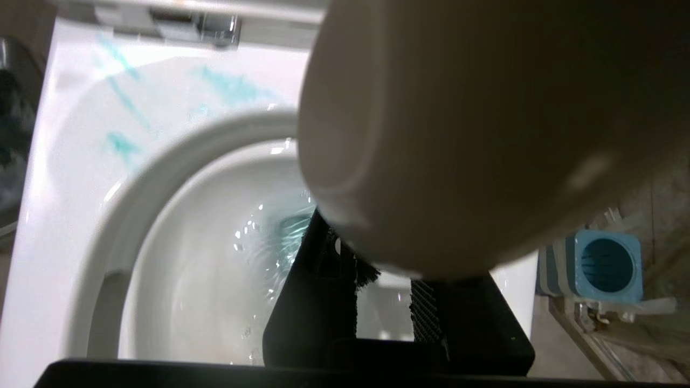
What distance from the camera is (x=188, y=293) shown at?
13.70 inches

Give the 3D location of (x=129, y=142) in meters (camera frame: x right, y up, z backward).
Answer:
(-0.162, 0.038, -0.260)

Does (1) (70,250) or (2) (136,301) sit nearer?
(1) (70,250)

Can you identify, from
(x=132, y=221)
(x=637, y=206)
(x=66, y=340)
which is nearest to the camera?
(x=66, y=340)

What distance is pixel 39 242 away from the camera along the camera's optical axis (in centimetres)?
24.4

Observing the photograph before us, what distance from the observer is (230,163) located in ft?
1.082

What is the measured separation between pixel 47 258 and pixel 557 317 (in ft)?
2.476

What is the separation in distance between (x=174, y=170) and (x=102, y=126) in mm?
58

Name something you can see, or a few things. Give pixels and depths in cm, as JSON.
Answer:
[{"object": "toilet bowl", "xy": [70, 215], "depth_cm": 24.8}]

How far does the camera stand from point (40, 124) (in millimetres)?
258

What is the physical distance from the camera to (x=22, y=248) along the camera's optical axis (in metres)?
0.242

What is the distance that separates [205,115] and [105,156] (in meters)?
0.078

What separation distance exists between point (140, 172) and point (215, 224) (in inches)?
4.42

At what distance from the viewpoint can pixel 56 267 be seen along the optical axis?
241 mm

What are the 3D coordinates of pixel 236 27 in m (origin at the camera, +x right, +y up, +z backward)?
(-0.082, 0.124, -0.261)

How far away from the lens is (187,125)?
26.5 cm

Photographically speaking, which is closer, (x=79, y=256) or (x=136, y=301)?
(x=79, y=256)

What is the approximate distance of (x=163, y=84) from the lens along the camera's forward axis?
0.882ft
